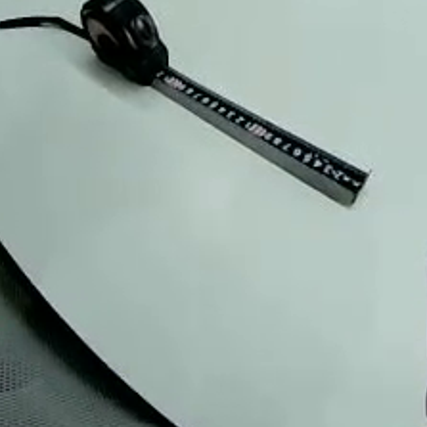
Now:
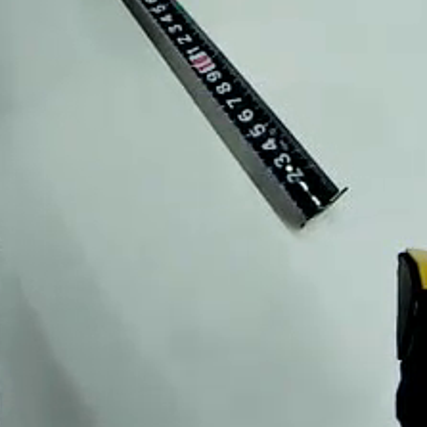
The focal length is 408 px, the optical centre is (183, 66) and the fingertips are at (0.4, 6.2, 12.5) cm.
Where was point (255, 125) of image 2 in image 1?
[305, 155]
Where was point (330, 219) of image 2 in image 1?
[366, 194]
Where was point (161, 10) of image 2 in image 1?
[216, 105]
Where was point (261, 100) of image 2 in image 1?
[304, 141]
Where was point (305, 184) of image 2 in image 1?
[346, 177]
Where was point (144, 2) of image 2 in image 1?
[202, 104]
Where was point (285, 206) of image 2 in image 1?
[339, 192]
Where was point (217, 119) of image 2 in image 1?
[281, 160]
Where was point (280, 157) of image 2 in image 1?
[326, 168]
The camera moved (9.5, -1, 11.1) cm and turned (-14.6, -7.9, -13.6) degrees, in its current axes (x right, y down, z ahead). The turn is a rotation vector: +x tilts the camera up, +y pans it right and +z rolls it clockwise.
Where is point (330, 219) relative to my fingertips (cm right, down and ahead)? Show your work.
In image 1: (366, 194)
Lens distortion: too large to triangulate
Depth by eye ≈ 18.2 cm
Right of the camera ≈ 7.2 cm
Down from the camera ≈ 7.5 cm
Offset = (right, down, depth) - fingertips = (7.2, 7.5, 18.2) - (0.4, 6.2, 12.5) = (6.8, 1.3, 5.7) cm
Would closing now pinch that exact spot? no
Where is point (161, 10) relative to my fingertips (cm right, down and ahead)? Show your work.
In image 1: (216, 105)
Lens distortion: small
With the camera's turn undone = (216, 105) rotated by (14.6, 7.9, 13.6) degrees = (276, 15)
Shift in x = 276 - 161 = 115 px
Pixels from centre = 276 - 183 = 93 px
Depth = (focal length · move right - pixels from centre · move ahead) / shift = (408 · 9.5 - 93 · 11.1) / 115 = (3876 - 1032.3) / 115 = 2843.7 / 115 = 24.7 cm
Right of the camera = (x - centre x) · depth / focal length = (161 - 183) · 24.7 / 408 = -1.3 cm
Down from the camera = (y - centre y) · depth / focal length = (10 - 66) · 24.7 / 408 = -3.4 cm
Offset = (right, down, depth) - fingertips = (-1.3, -3.4, 24.7) - (0.4, 6.2, 12.5) = (-1.7, -9.6, 12.2) cm
Would closing now pinch that exact spot? no
